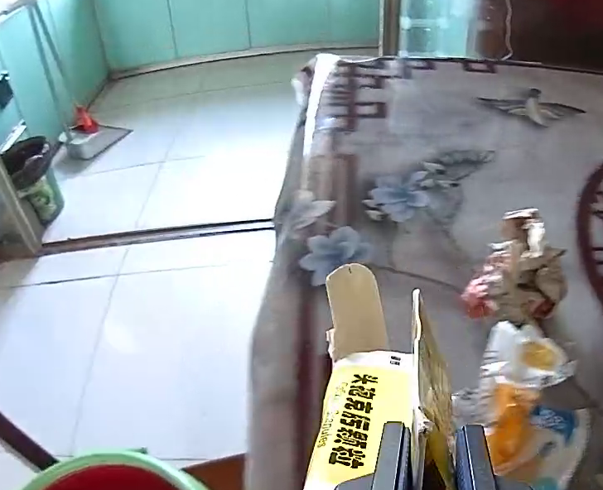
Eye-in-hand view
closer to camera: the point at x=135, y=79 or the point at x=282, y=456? Should be the point at x=282, y=456.
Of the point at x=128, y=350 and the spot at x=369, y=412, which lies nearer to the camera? The spot at x=369, y=412 is nearer.
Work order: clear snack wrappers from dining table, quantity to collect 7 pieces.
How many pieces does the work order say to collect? The work order says to collect 7 pieces.
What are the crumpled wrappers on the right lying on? The crumpled wrappers are lying on a table covered with a flower-patterned cloth.
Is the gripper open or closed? Mostly closed, gripping something
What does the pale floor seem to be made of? Glossy tiles
